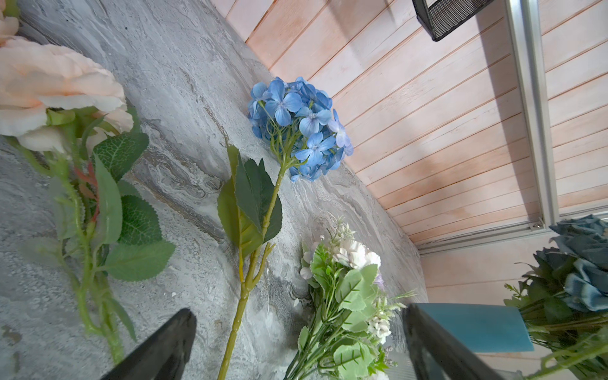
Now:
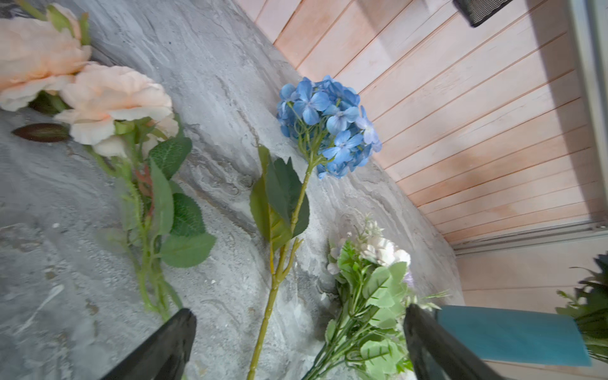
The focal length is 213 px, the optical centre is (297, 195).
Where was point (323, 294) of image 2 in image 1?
[296, 300]
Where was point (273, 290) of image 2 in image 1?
[242, 299]
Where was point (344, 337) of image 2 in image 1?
[317, 344]
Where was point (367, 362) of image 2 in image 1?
[339, 367]
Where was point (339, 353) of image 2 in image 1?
[312, 360]
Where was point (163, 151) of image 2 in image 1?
[112, 147]
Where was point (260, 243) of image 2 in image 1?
[228, 250]
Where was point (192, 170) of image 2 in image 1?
[151, 170]
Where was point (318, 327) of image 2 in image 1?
[291, 335]
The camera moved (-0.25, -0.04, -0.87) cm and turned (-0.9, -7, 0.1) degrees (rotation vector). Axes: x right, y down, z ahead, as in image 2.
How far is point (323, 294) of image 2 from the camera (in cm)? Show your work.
Same point in image 1: (296, 300)
Lens distortion: small, but non-square pixels can throw off triangulation
Depth ≈ 30.4 cm
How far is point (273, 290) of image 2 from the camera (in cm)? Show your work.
Same point in image 1: (242, 299)
Lens distortion: small, but non-square pixels can throw off triangulation
Depth ≈ 23.3 cm
